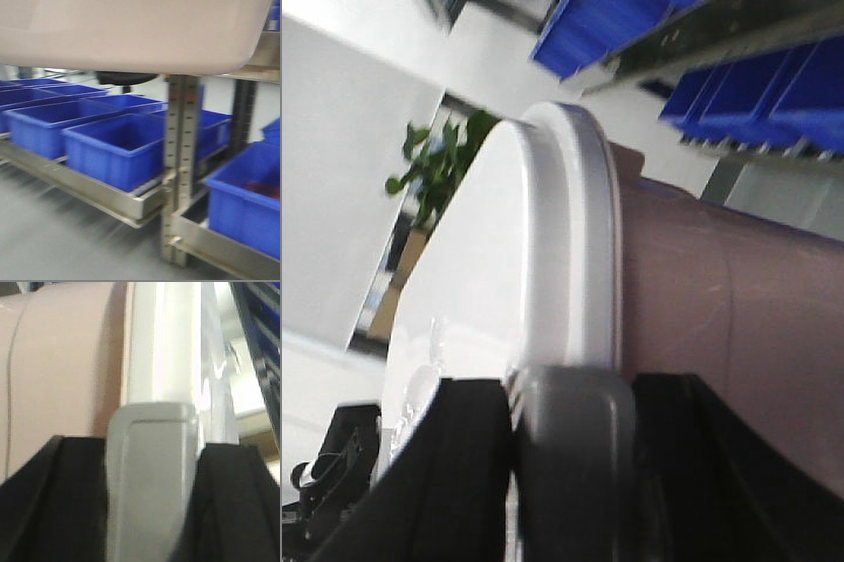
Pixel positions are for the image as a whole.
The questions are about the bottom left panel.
Question: Distance of the grey handle near (149, 504) relative to the point at (239, 467) in millimetres? No need to be exact.
Answer: approx. 20 mm

Question: Distance from the point at (127, 486) to the point at (226, 472) in millimetres? No need to be exact.
Answer: approx. 20 mm

Question: Where along the depth axis is the grey handle near (149, 504), counting from the camera in millimetres? No need to be exact.
Answer: approx. 98 mm

Question: For this image, determine the depth of the point at (226, 472). In millimetres, please. No need to be exact.
Answer: approx. 101 mm

Question: I need the actual distance from the point at (198, 350) to the point at (154, 372), not the on-screen one. In millimetres, please. No need to be exact.
Answer: approx. 25 mm

Question: So how far away from us is the point at (96, 530) in this picture in millimetres? No need to be exact.
Answer: approx. 85 mm

